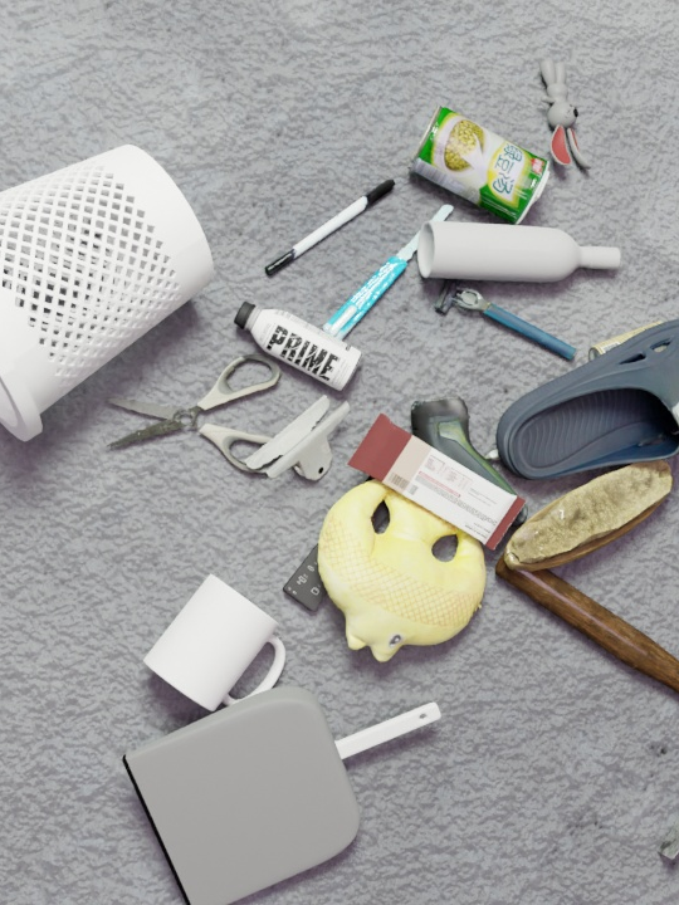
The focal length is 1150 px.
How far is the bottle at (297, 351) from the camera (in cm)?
104.2
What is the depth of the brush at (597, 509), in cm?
108.1
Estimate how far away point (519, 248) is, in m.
1.069
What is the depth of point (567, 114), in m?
1.119
